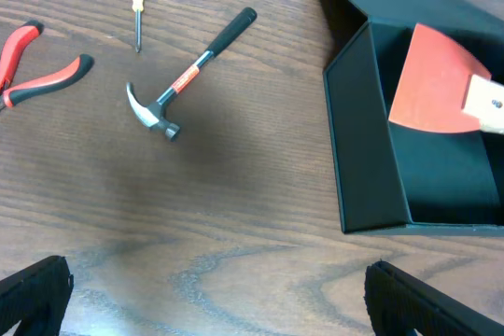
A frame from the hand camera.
In the photo, the hammer is found to the left of the gripper.
In the photo, the screwdriver is found to the left of the gripper.
In the photo, the pliers is found to the left of the gripper.
In the photo, the scraper is found to the right of the gripper.
Going by the hand-eye camera, the hand must shift toward the scraper up.
